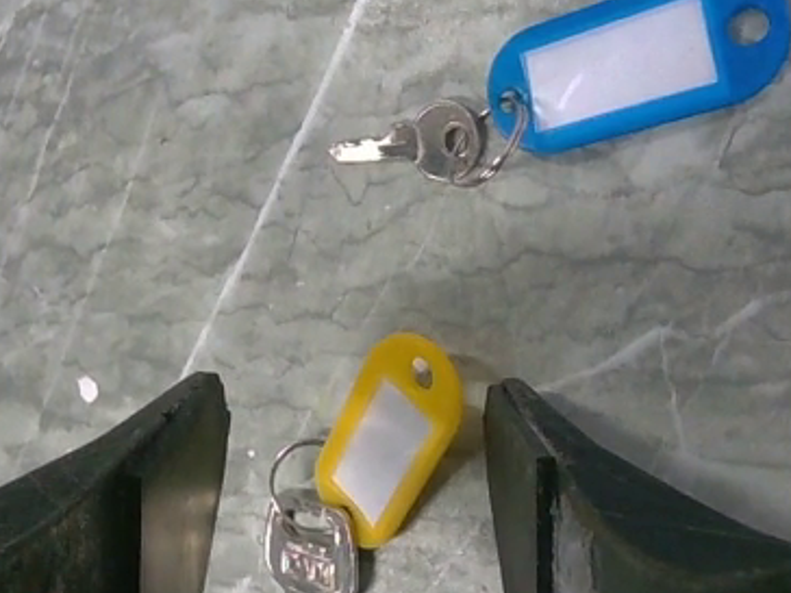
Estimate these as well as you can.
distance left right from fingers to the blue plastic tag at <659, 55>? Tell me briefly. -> Probably 46 mm to the right.
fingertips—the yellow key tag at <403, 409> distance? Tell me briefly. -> 9 mm away.
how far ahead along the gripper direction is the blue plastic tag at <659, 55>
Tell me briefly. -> 32 mm in the pointing direction.
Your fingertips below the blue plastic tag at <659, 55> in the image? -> Yes.
